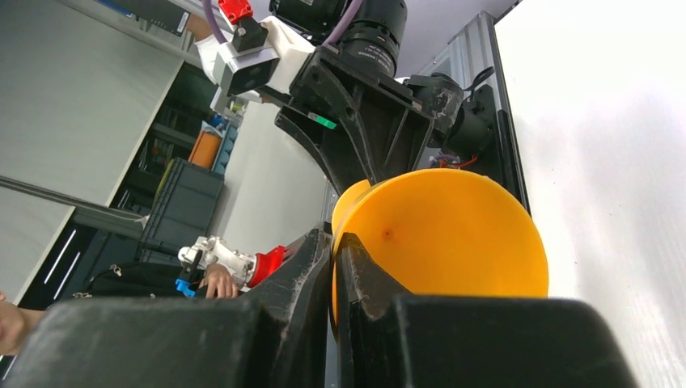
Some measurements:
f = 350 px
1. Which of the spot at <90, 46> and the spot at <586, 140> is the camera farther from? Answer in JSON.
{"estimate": "spot at <90, 46>"}
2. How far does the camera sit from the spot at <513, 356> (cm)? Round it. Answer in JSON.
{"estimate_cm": 3}
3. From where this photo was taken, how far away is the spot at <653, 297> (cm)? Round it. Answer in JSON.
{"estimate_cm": 29}
